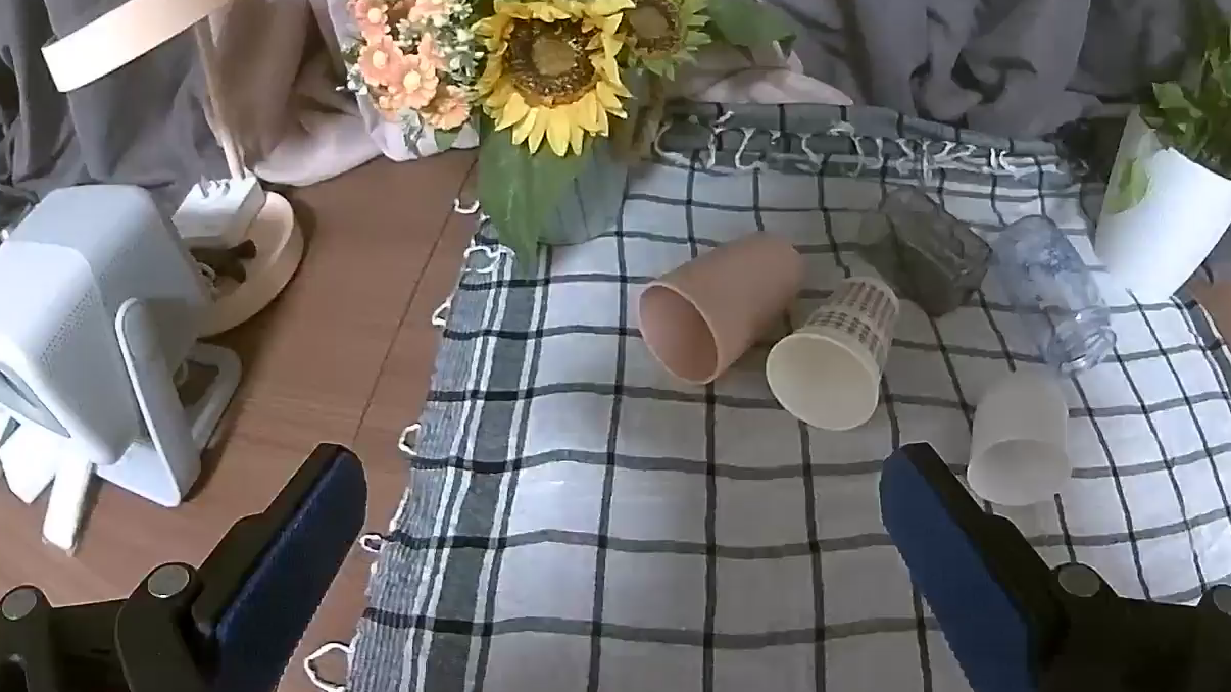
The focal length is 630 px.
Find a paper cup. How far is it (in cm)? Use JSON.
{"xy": [825, 372], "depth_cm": 36.4}
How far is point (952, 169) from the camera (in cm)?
56.5
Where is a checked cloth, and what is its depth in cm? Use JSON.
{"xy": [649, 657], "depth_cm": 28.3}
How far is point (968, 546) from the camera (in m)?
0.074
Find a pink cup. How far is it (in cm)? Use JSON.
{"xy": [706, 311], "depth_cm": 37.1}
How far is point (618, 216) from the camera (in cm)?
54.5
